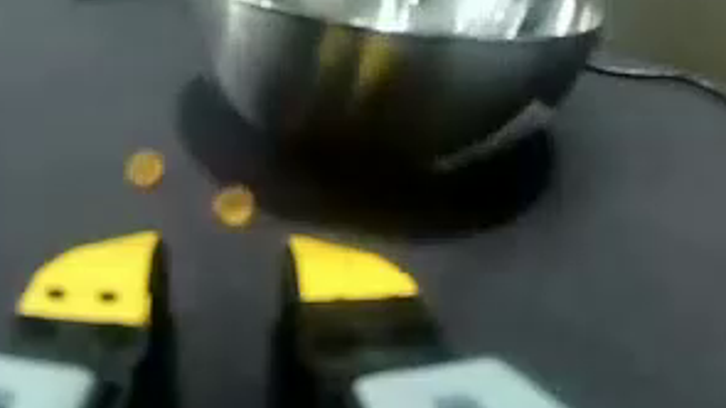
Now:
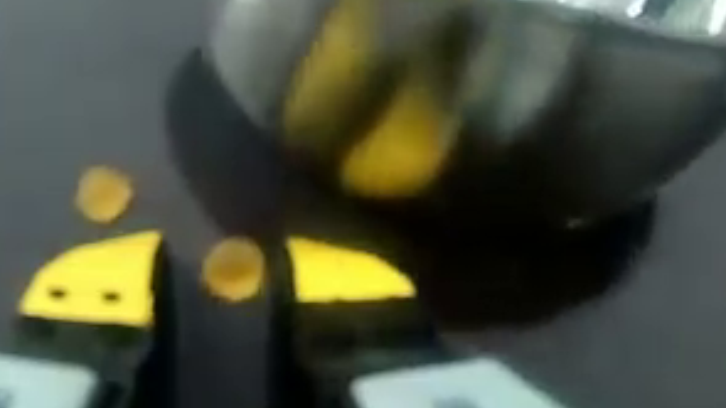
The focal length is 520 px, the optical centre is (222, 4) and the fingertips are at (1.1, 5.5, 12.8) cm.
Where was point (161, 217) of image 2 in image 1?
[168, 205]
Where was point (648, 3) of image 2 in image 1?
[521, 27]
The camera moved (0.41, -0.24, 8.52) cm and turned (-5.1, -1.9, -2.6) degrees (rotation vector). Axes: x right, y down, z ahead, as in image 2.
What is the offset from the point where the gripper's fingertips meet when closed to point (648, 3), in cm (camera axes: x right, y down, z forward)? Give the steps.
In image 1: (521, 27)
Lens distortion: too large to triangulate
Depth by eye ≈ 14.1 cm
Right of the camera ≈ 15.4 cm
Down from the camera ≈ 0.0 cm
Offset = (right, down, depth) - fingertips = (15.4, 0.0, 14.1) - (1.1, 5.5, 12.8) = (14.3, -5.5, 1.3) cm
Is that point where the fingertips would close? no
